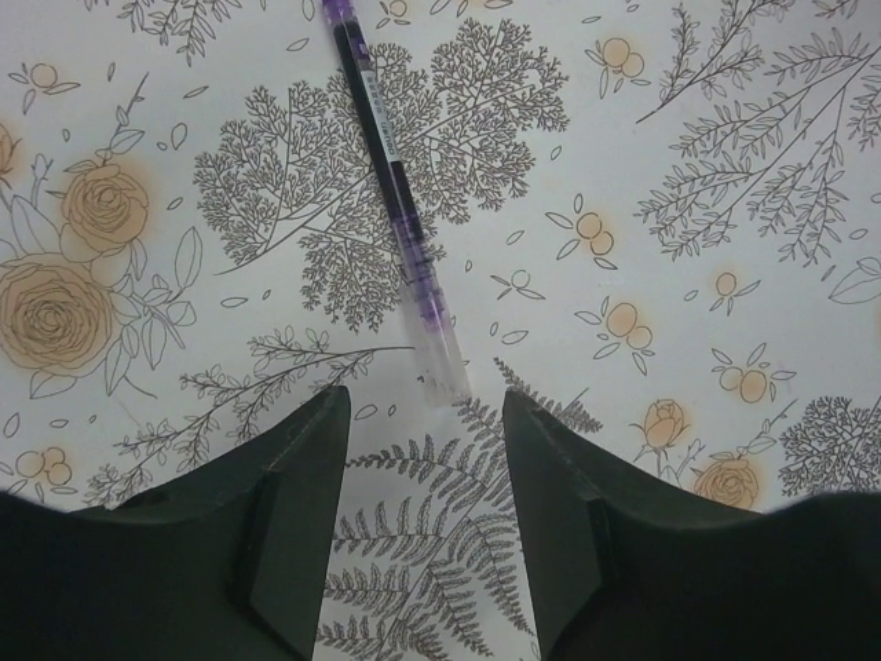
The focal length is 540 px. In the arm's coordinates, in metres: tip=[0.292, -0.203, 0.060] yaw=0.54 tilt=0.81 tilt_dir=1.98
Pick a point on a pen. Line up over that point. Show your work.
Pen: pixel (427, 316)
Going straight down, the gripper lands at: (410, 376)
Gap right in the image ~ 0.005 m
Gap up in the image ~ 0.022 m
Image right, in the arm's axes = (cos(yaw), sin(yaw)) = (cos(0.54), sin(0.54)) = (0.858, 0.514)
Image up, in the arm's axes = (-sin(yaw), cos(yaw)) = (-0.514, 0.858)
Move = gap right * image right + gap up * image up = 0.005 * (0.858, 0.514) + 0.022 * (-0.514, 0.858) = (-0.007, 0.021) m
New position = tip + move = (0.292, -0.203) + (-0.007, 0.021) = (0.285, -0.182) m
Length of the move = sqrt((-0.007)**2 + 0.021**2) = 0.022 m
Lined up to begin with (within 0.02 m)? 0.022 >= 0.02, so no
